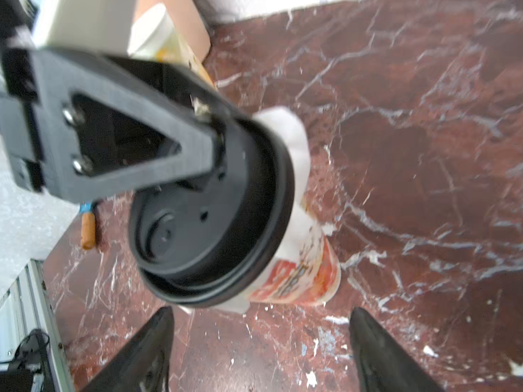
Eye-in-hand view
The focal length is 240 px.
### What does the black lid measure lengthwise?
approximately 8.3 cm

### Would a 10 cm slot accommodate the black lid widthwise?
yes

### Looking at this photo, what's the depth of the black lid?
approximately 9.4 cm

